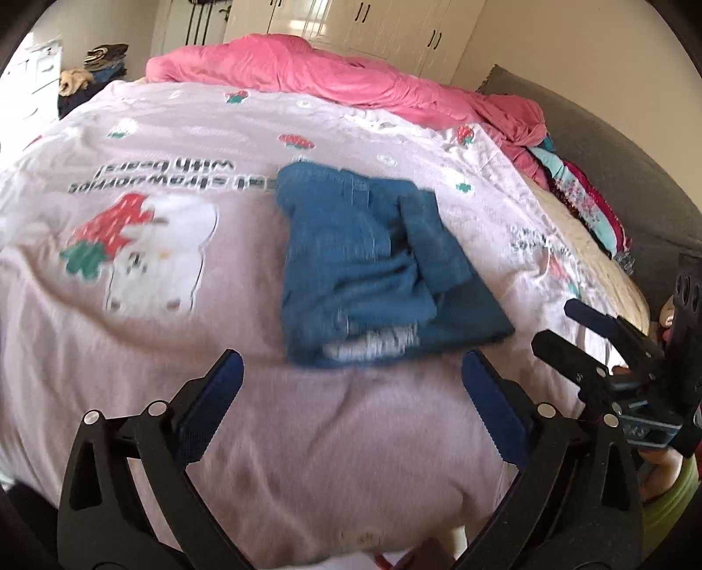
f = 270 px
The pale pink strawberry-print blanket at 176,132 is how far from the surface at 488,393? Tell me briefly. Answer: It comes to 44.8 cm.
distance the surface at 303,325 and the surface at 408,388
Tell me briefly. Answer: Around 7.8 cm, point to point.
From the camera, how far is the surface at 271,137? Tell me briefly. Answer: Looks like 35.0 cm.
